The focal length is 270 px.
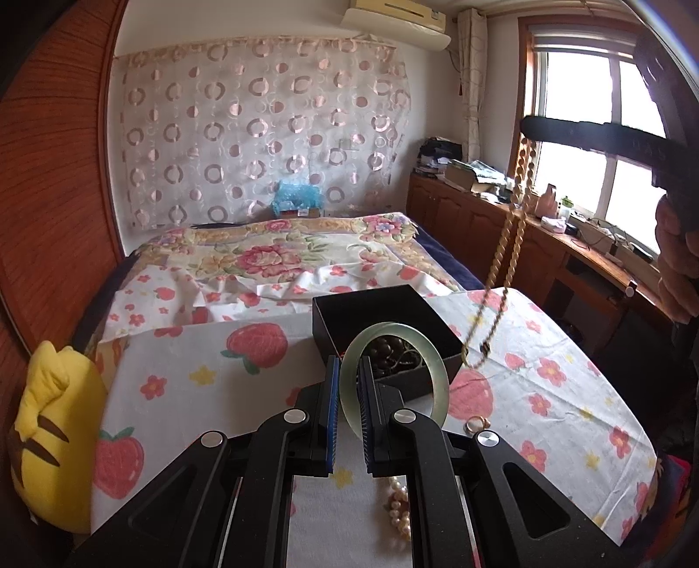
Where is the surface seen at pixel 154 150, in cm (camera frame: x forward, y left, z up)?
(134.2, 140.2, 105.9)

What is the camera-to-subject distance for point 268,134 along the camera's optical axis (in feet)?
5.32

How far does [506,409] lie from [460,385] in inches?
2.55

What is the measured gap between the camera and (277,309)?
0.78m

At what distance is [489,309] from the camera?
40.8 centimetres

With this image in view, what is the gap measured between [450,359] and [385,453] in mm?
193

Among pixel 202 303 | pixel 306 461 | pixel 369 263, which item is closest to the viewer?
pixel 306 461

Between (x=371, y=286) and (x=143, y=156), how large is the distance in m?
1.91

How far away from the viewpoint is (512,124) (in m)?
1.42

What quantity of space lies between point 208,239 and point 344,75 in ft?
5.08

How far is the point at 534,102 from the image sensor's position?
1.22m

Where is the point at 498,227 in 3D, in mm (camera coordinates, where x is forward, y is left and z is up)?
(1402, -896, 420)

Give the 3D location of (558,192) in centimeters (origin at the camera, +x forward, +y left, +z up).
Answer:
(116.5, -126.9, 63.1)

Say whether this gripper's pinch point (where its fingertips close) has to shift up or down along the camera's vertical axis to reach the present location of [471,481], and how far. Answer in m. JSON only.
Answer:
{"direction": "down", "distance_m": 0.018}

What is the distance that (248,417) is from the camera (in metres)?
0.23

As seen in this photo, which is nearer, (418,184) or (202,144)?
(202,144)

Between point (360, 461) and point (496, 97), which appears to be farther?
point (496, 97)

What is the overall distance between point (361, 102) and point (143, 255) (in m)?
1.80

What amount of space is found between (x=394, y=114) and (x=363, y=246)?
136.8cm

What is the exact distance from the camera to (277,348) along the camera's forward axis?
0.31m

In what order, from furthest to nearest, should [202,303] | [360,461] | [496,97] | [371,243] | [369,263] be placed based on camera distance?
[496,97] → [371,243] → [369,263] → [202,303] → [360,461]

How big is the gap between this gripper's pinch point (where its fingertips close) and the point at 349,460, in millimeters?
130

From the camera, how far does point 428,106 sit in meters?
1.81

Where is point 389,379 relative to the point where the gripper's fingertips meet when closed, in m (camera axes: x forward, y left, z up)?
(0.086, -0.034, -0.034)

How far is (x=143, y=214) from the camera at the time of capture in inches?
61.20

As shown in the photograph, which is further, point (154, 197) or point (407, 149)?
point (407, 149)

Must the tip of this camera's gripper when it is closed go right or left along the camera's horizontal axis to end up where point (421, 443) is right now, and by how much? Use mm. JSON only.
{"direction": "right", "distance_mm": 20}
